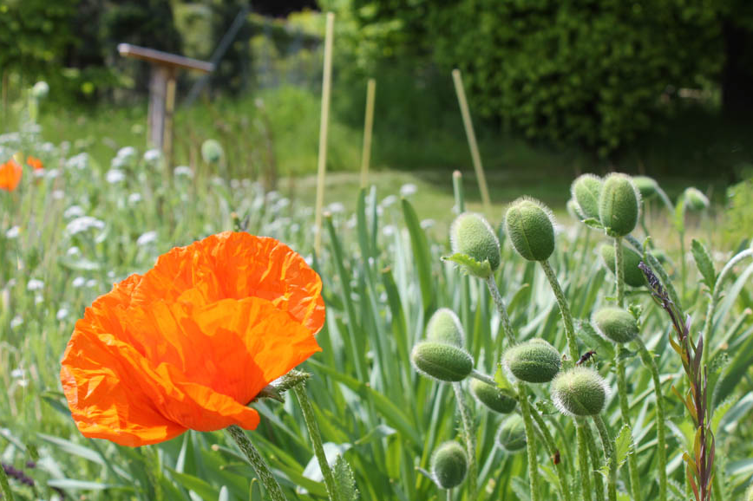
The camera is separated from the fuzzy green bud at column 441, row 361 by 700 millimetres.
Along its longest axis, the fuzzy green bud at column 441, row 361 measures 36 millimetres.
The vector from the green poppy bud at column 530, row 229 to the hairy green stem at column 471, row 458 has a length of 163 millimetres.
